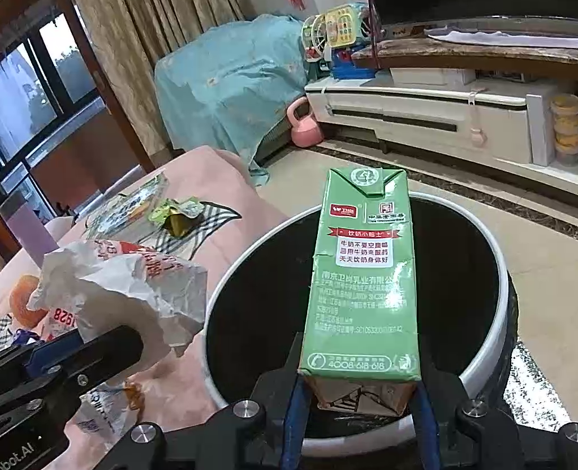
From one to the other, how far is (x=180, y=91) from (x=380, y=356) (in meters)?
2.14

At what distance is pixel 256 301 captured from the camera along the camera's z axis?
0.28 metres

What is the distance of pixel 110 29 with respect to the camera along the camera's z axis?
1897 millimetres

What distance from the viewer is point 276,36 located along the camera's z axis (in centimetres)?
160.9

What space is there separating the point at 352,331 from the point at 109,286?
0.11 metres

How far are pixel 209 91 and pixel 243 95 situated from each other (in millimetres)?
222

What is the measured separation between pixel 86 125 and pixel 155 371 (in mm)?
3963

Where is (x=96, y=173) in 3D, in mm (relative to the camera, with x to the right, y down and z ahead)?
(-2230, -704, 3515)

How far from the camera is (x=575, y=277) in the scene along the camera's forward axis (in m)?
0.60

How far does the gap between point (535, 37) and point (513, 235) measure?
1.888ft

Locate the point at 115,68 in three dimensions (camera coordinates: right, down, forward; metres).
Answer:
(-1.272, -1.151, 2.034)

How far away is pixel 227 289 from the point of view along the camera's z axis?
0.26 meters

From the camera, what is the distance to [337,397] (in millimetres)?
94

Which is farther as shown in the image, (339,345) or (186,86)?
(186,86)

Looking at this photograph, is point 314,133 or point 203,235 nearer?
point 203,235

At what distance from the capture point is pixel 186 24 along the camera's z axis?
7.089 feet

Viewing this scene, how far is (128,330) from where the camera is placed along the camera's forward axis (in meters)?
0.15

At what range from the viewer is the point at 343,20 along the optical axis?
50.99 inches

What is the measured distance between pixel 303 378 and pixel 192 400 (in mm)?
165

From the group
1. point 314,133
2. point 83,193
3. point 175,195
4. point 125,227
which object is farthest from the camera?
point 83,193

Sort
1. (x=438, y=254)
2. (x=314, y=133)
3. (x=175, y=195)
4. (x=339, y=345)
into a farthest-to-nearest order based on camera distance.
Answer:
1. (x=314, y=133)
2. (x=175, y=195)
3. (x=438, y=254)
4. (x=339, y=345)

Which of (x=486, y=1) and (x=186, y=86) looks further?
(x=186, y=86)

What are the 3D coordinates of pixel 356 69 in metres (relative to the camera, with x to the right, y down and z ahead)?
(0.260, -0.712, 1.360)
